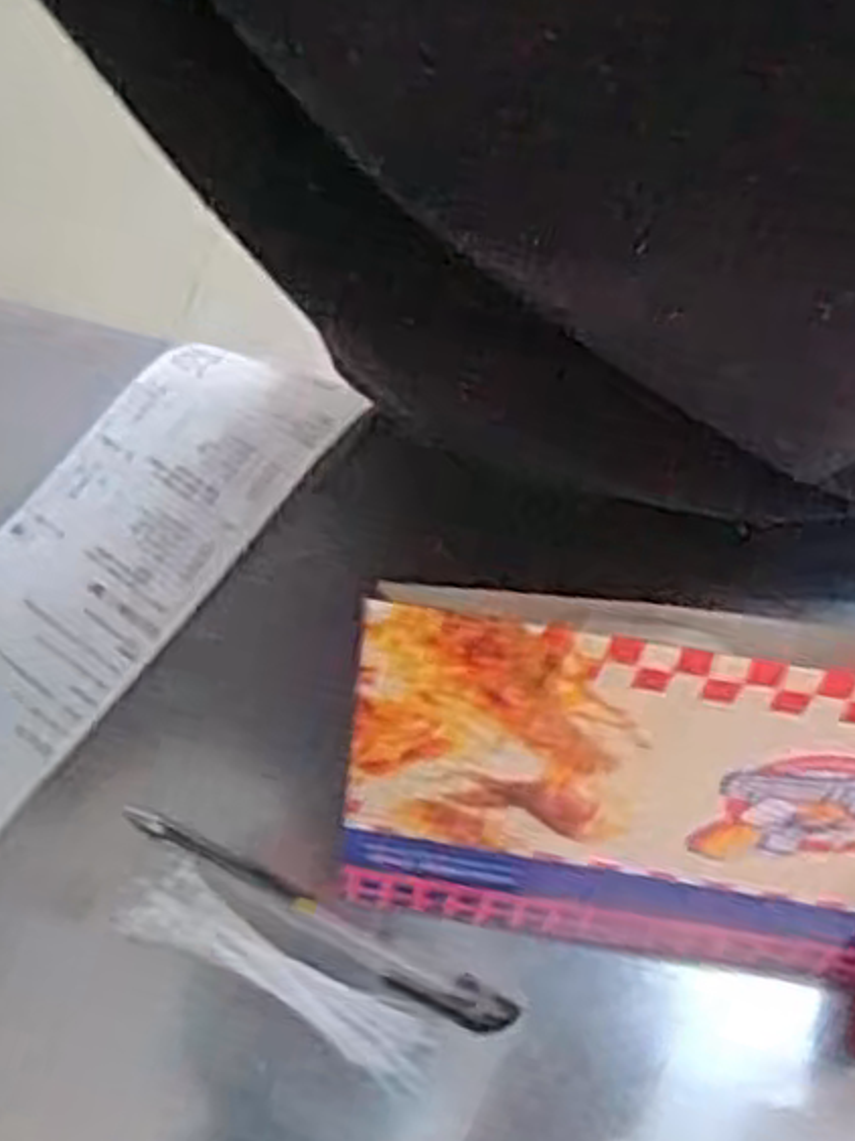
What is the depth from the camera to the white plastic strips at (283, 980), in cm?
44.0
